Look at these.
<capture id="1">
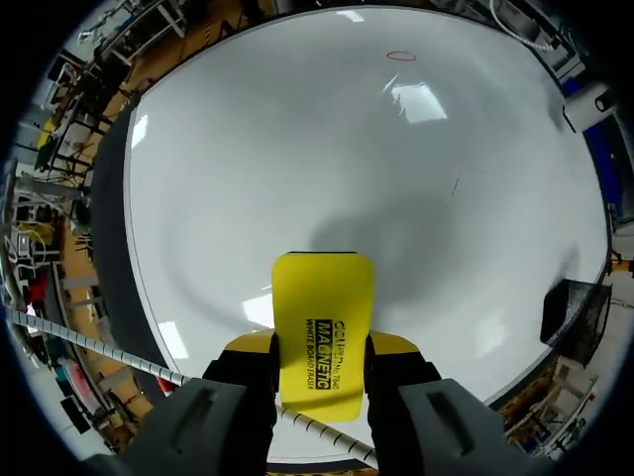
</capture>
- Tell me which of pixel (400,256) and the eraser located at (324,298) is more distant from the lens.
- pixel (400,256)
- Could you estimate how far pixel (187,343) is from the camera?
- 166 mm
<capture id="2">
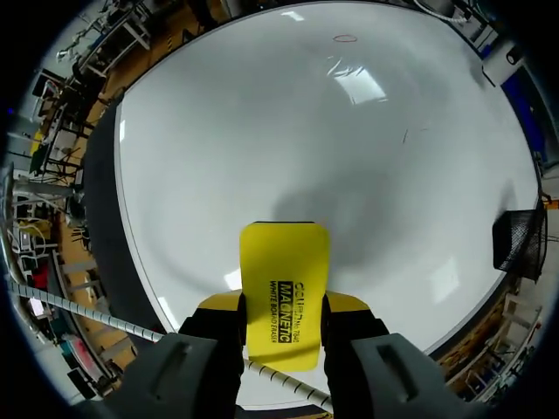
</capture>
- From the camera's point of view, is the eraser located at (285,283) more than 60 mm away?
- yes
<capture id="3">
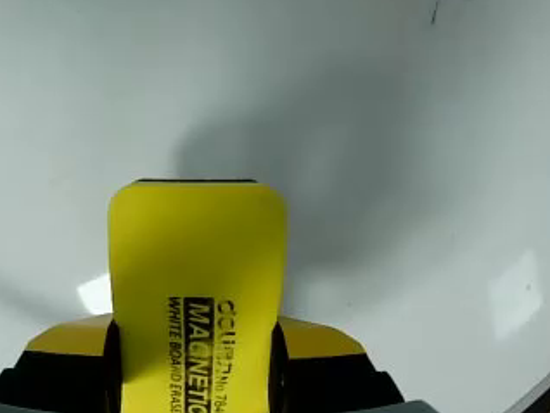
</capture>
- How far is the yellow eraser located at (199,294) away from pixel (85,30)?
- 134 mm
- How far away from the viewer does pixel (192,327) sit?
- 95 mm
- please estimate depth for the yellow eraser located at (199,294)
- 94 mm
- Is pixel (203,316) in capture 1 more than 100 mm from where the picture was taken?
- yes
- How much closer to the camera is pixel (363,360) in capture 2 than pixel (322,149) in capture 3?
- 115 mm
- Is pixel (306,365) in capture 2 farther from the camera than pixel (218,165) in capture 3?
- no
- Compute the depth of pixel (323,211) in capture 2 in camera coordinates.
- 153 mm
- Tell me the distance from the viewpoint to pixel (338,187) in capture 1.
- 155 mm
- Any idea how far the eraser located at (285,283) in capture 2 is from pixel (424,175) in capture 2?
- 167 mm
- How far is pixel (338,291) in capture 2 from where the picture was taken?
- 150 mm
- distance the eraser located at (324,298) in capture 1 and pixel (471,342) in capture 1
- 165 mm
